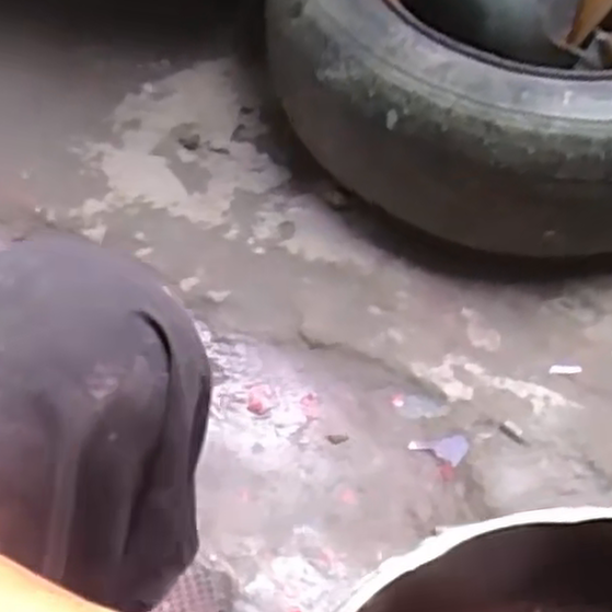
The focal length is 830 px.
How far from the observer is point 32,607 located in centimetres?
27.9

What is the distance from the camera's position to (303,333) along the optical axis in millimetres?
866

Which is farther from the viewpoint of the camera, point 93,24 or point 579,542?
point 93,24

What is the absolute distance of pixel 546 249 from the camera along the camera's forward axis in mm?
887

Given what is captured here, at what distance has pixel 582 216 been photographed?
845mm

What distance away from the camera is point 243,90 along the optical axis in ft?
3.442

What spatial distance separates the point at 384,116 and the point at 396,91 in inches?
1.34

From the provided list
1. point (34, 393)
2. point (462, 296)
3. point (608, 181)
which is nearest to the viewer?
point (34, 393)

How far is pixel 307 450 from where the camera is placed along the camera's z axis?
2.638 feet

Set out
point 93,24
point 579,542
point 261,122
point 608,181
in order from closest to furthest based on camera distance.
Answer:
1. point 579,542
2. point 608,181
3. point 261,122
4. point 93,24

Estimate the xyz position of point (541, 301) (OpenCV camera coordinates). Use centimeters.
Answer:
(24.7, -0.3, 88.7)

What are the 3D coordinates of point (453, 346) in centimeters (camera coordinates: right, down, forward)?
(15.0, 4.3, 85.3)

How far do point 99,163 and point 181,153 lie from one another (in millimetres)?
96

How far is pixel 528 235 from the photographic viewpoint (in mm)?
874

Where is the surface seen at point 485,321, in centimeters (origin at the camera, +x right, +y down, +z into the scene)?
(18.6, 1.7, 87.3)

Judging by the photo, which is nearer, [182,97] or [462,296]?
[462,296]

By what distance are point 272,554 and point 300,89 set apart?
0.474 metres

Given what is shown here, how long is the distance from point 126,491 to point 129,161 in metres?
0.707

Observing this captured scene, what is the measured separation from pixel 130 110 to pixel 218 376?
39.9 cm

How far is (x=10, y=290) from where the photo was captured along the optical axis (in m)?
0.341

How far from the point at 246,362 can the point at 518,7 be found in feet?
1.523

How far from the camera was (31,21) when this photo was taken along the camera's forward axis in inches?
52.02
